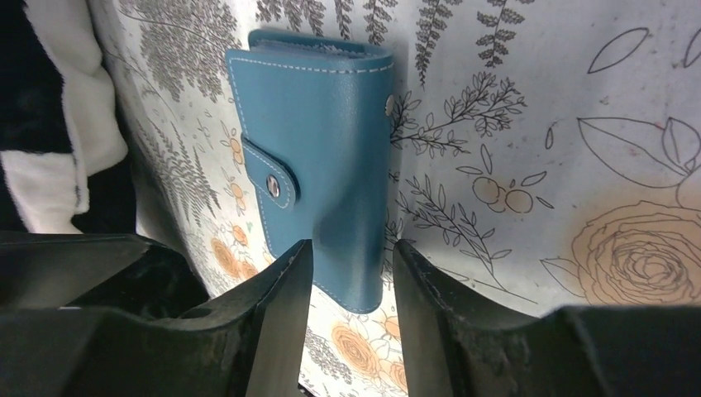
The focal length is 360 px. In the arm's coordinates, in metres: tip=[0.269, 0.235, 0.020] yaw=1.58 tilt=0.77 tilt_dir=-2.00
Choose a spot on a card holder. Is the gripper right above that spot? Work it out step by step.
Card holder: at (321, 157)
Spot straight below the gripper: (352, 246)
Error right in the image ~ -0.010 m
Error up in the image ~ 0.040 m
Image right, in the arm's axes = (cos(yaw), sin(yaw)) = (cos(1.58), sin(1.58)) = (-0.009, 1.000)
Image up, in the arm's axes = (-sin(yaw), cos(yaw)) = (-1.000, -0.009)
Move = error right * image right + error up * image up = -0.010 * (-0.009, 1.000) + 0.040 * (-1.000, -0.009) = (-0.040, -0.010) m
Target = tip + move = (0.269, 0.235) + (-0.040, -0.010) = (0.229, 0.225) m
Length of the move = sqrt((-0.040)**2 + (-0.010)**2) = 0.041 m
Lined up (within 0.02 m)? 0.041 >= 0.02, so no
